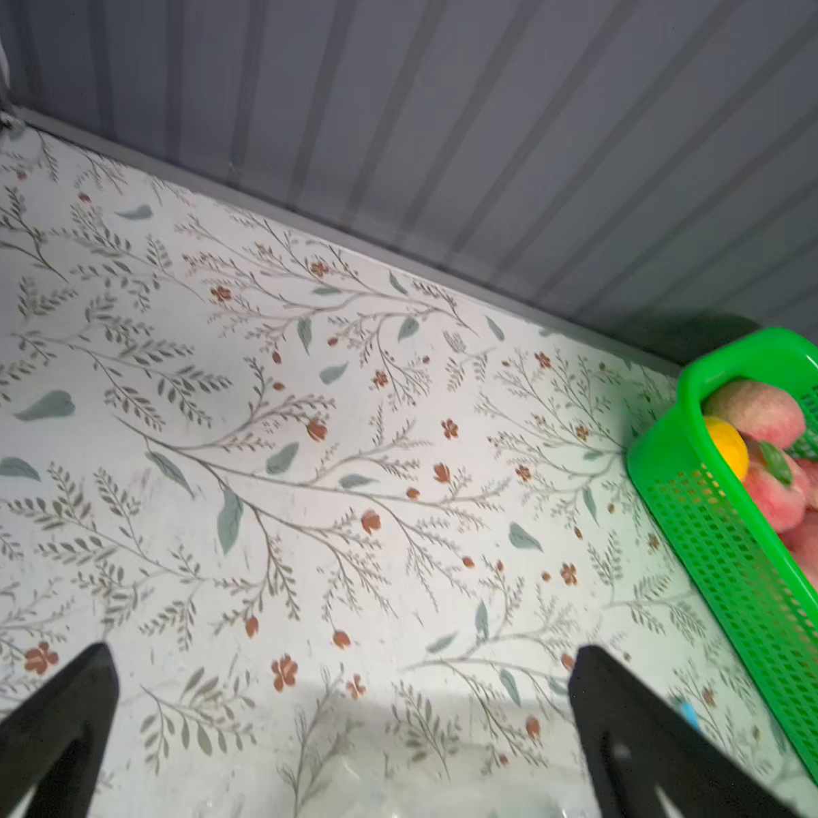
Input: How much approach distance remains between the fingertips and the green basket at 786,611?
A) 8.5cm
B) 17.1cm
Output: B
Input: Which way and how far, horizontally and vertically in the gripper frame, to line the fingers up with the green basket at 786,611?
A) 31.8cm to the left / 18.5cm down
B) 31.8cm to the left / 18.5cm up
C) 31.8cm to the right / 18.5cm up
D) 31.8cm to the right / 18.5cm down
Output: D
